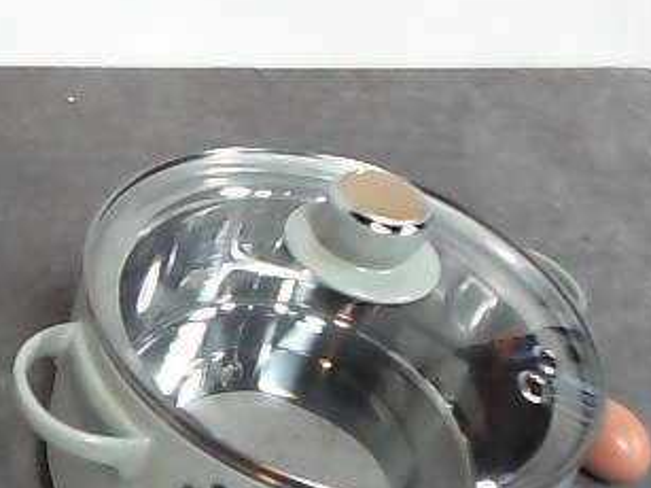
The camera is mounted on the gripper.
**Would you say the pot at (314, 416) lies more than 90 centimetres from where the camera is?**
No.

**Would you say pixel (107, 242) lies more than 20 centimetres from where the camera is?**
Yes.

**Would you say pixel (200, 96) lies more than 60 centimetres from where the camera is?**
Yes.

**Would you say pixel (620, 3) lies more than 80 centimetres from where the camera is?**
Yes.

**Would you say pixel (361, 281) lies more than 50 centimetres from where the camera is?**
No.

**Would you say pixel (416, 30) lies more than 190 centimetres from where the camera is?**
No.

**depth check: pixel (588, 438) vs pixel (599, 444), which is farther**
Pixel (599, 444).

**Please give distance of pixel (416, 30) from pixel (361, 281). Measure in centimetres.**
Approx. 65.0 centimetres.

